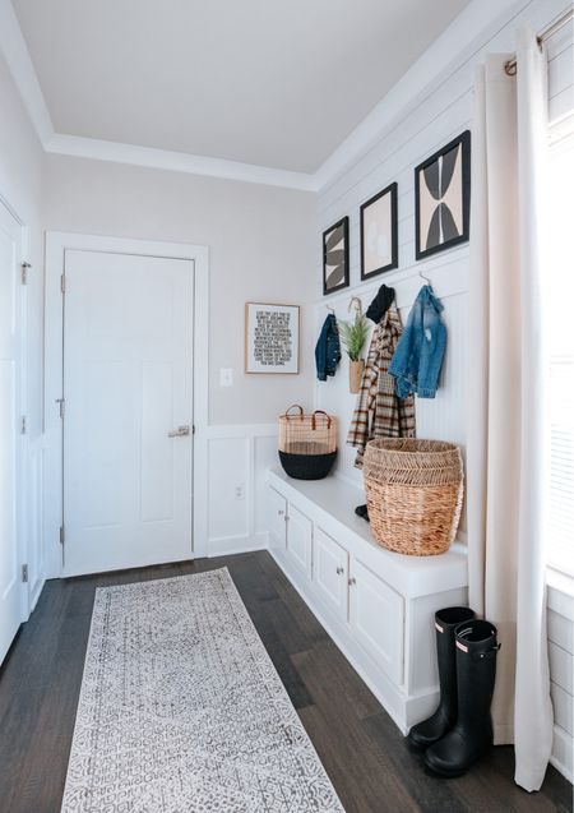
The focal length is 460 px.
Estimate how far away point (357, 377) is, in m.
2.688
